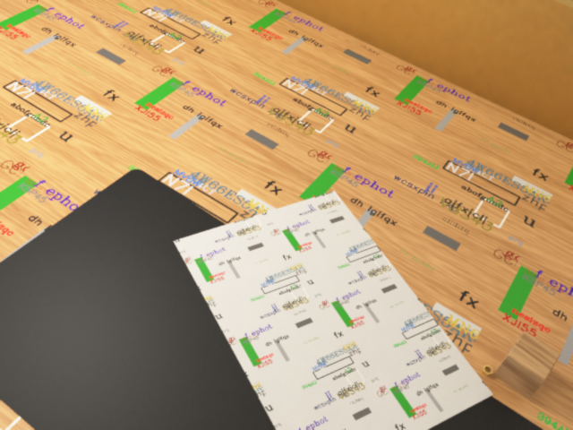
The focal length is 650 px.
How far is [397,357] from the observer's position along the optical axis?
650mm

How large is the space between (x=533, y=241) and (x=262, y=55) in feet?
1.528

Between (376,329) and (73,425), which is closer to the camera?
(73,425)

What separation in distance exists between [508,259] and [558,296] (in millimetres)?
67

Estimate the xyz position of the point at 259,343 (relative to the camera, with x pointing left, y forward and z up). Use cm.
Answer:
(2.7, 63.9, -12.6)

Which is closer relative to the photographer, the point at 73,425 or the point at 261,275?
the point at 73,425

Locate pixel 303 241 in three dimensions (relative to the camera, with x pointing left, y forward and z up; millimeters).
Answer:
(-19, 736, -30)

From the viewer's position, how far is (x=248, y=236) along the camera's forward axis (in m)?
0.730

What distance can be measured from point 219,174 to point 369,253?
204 mm

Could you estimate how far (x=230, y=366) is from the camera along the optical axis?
61.8cm

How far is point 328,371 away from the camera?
0.629m

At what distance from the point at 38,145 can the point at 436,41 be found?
579mm

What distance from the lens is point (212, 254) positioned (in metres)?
0.705

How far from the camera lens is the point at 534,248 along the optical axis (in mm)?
781

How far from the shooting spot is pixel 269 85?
3.037 ft

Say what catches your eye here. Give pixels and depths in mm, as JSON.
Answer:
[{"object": "block", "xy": [526, 365], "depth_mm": 620}]

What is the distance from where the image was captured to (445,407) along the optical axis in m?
0.621

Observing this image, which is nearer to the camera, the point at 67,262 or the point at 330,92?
the point at 67,262
